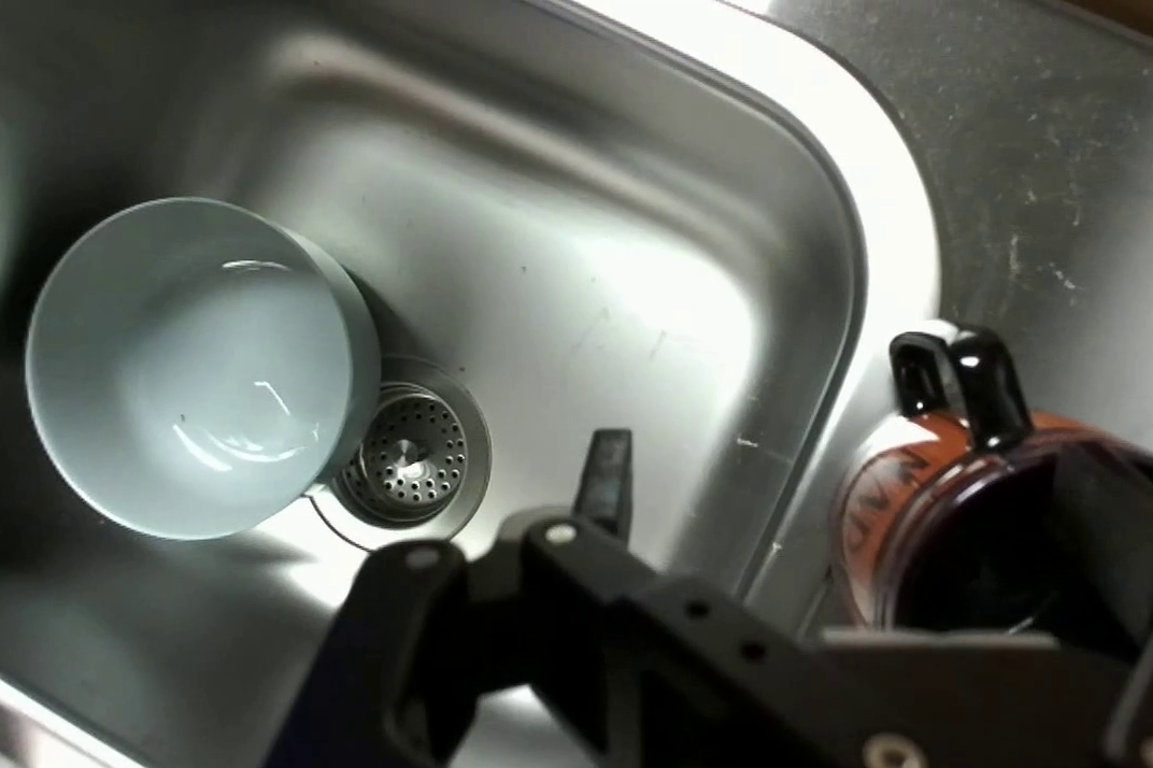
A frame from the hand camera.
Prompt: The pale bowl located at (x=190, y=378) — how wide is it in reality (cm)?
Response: About 18.0 cm.

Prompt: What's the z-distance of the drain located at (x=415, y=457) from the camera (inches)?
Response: 18.7 in, roughly.

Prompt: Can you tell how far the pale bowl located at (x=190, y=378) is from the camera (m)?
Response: The camera is 0.478 m from the pale bowl located at (x=190, y=378).

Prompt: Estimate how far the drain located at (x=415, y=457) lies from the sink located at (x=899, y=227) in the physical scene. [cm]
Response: ~32.1 cm

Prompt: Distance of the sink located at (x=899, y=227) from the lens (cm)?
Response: Approximately 28.2 cm.

